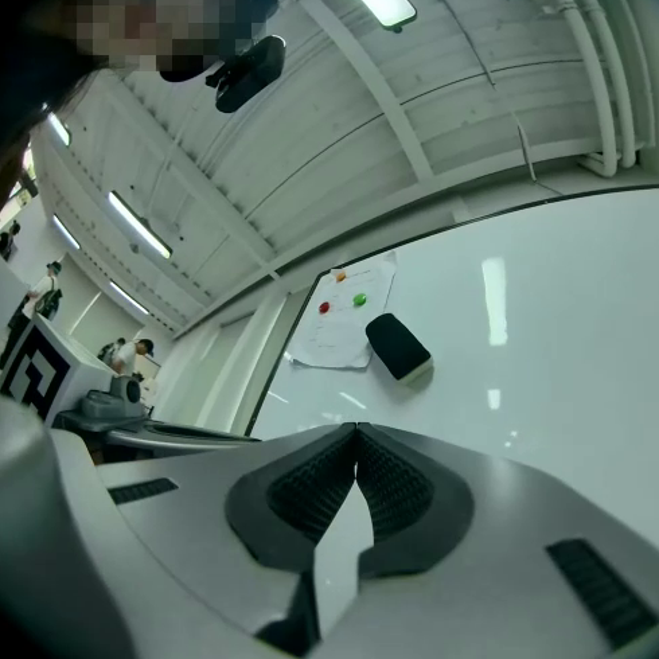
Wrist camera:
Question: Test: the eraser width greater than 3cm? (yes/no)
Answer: Yes.

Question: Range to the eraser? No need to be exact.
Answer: Approximately 26cm.

